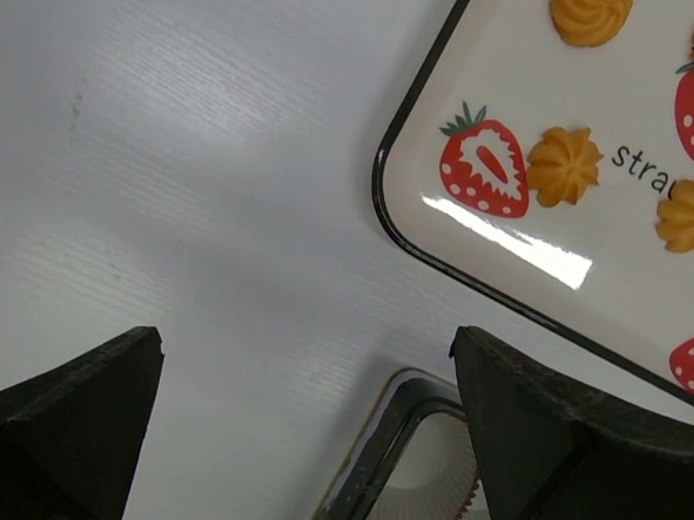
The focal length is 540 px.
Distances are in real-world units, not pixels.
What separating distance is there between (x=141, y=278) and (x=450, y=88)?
19.2cm

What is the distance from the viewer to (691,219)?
0.318m

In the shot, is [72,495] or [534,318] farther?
[534,318]

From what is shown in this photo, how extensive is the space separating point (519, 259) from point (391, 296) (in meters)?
0.076

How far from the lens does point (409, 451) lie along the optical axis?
0.318 meters

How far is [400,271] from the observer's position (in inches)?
11.96

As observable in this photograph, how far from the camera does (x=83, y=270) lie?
27.7 centimetres

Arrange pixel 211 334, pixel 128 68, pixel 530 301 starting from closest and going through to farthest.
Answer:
pixel 128 68, pixel 211 334, pixel 530 301

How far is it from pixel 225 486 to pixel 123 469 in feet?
0.696

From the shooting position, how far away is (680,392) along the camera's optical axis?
33.0 centimetres

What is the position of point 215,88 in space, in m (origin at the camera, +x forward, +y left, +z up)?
(0.270, 0.066, 0.086)

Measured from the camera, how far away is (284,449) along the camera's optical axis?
314mm

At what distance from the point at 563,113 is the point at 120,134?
23.4 cm

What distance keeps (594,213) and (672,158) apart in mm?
54

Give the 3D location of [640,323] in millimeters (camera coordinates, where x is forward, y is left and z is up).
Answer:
(330, -178, -39)

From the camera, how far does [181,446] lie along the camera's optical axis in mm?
304

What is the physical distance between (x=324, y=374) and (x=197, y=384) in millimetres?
72

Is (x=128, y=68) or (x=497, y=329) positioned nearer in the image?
(x=128, y=68)

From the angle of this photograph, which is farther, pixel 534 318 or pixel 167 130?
pixel 534 318

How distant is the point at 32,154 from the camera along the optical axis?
0.863ft

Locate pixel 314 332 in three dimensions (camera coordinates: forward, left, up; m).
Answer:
(0.303, 0.019, -0.041)

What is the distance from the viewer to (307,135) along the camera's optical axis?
282 mm

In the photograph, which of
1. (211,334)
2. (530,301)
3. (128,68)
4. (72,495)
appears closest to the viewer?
(72,495)
